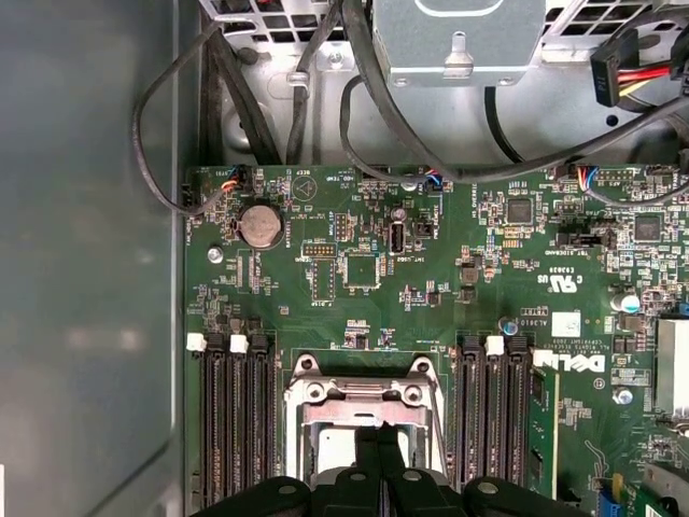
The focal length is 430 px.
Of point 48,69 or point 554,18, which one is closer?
point 48,69

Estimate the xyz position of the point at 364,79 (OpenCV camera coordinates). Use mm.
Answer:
(7, -59, 135)

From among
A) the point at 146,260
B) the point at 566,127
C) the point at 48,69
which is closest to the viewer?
the point at 48,69

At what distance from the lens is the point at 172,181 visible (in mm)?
202

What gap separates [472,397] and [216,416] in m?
0.123

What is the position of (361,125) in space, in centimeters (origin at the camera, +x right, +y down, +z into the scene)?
(0.9, -7.1, 21.8)

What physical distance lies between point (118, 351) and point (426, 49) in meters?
0.152

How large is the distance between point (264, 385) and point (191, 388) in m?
0.037

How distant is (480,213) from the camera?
0.200 m

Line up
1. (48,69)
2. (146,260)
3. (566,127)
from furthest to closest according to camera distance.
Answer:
1. (566,127)
2. (146,260)
3. (48,69)

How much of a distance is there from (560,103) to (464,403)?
0.504 feet

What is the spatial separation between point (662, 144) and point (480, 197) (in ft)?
0.314

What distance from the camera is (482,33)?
0.120 meters

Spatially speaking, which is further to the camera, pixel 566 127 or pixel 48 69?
pixel 566 127

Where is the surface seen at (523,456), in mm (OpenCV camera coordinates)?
(83, 88, 195)

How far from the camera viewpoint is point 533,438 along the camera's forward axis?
0.188 metres

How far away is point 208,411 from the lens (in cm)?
20.6

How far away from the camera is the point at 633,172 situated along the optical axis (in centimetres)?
19.4

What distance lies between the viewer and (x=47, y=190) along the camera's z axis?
128mm

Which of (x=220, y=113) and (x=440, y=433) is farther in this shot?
(x=220, y=113)

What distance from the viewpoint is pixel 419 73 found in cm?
12.3

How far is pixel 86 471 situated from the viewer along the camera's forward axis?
0.475ft

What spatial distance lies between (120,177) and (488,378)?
178mm
